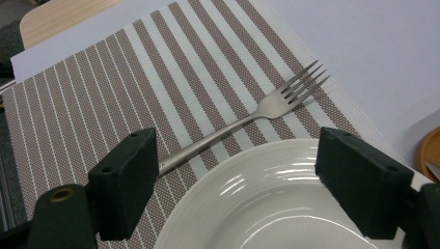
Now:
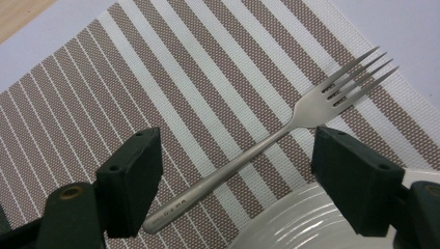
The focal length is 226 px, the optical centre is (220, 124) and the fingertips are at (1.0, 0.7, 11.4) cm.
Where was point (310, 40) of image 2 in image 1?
[274, 55]
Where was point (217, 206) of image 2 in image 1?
[190, 173]
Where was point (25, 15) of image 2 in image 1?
[68, 23]
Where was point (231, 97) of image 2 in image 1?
[215, 93]
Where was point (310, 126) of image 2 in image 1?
[270, 117]
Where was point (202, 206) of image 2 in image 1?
[178, 172]
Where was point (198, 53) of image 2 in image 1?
[195, 61]
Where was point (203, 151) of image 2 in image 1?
[186, 130]
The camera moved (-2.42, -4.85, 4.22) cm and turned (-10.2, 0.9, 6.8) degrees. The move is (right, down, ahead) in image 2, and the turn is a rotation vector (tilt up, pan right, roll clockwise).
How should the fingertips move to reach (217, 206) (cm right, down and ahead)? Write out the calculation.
Match in image 1: (190, 173)
Lens distortion: small
Corrected for the turn = (190, 173) rotated by (10.2, -0.9, -6.8) degrees = (191, 135)
Shift in y = 135 - 206 = -71 px
Pixels from centre = 135 - 124 = 11 px
Depth = (focal length * move down - pixels from centre * move ahead) / shift = (226 * (-4.85) - 11 * 4.22) / (-71) = (-1096.1 - 46.42) / (-71) = -1142.52 / (-71) = 16.1 cm
Right of the camera = (x - centre x) * depth / focal length = (217 - 220) * 16.1 / 226 = -0.2 cm
Down from the camera = (y - centre y) * depth / focal length = (206 - 124) * 16.1 / 226 = 5.8 cm
From the fingertips = (right, down, depth) - fingertips = (-0.2, 5.8, 16.1) - (1.0, 0.7, 11.4) = (-1.2, 5.1, 4.7) cm
Between the fingers? no
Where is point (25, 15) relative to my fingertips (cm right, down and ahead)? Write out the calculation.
Match in image 1: (68, 23)
Lens distortion: small
Corrected for the turn = (68, 23) rotated by (10.2, -0.9, -6.8) degrees = (33, -9)
Shift in y = -9 - 15 = -24 px
Pixels from centre = -9 - 124 = -133 px
Depth = (focal length * move down - pixels from centre * move ahead) / shift = (226 * (-4.85) - (-133) * 4.22) / (-24) = (-1096.1 - (-561.26)) / (-24) = -534.84 / (-24) = 22.3 cm
Right of the camera ~ -19.3 cm
Down from the camera ~ -10.9 cm
From the fingertips = (right, down, depth) - fingertips = (-19.3, -10.9, 22.3) - (1.0, 0.7, 11.4) = (-20.3, -11.6, 10.9) cm
Between the fingers? no
